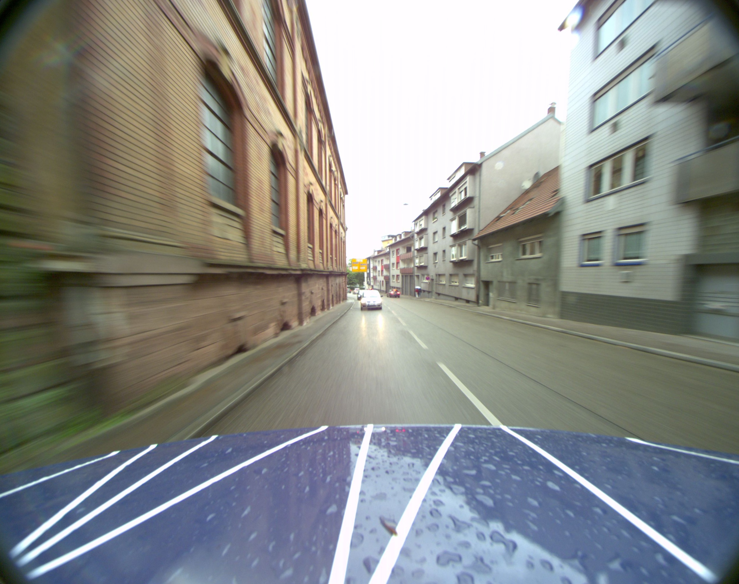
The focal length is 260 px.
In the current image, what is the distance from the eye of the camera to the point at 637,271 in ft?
28.5

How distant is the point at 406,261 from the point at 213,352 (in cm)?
4969

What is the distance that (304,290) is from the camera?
11408 mm

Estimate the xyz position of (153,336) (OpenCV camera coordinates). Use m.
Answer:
(-2.87, 0.55, 3.43)

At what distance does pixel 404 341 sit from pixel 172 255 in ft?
21.6

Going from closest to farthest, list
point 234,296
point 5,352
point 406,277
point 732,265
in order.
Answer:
point 5,352
point 234,296
point 732,265
point 406,277

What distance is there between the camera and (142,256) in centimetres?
328

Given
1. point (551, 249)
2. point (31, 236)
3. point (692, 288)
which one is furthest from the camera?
point (551, 249)

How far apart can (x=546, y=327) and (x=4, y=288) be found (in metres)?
14.0

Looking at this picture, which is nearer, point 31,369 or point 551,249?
point 31,369

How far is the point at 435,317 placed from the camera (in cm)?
1548

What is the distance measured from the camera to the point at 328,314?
1652 cm

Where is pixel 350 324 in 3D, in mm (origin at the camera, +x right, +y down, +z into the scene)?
(-1020, 1457, 12805)

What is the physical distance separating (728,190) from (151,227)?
12080mm

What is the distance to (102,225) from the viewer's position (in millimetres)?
2854

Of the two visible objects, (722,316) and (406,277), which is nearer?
(722,316)

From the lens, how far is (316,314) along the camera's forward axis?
1463cm

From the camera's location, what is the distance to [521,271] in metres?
15.4

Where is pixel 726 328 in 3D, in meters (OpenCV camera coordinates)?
(9.21, 0.87, 6.72)

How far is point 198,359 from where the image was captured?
183 inches

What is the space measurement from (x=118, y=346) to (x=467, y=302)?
25165 millimetres

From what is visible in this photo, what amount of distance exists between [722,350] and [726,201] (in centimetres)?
379

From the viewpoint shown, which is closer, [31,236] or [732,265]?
[31,236]
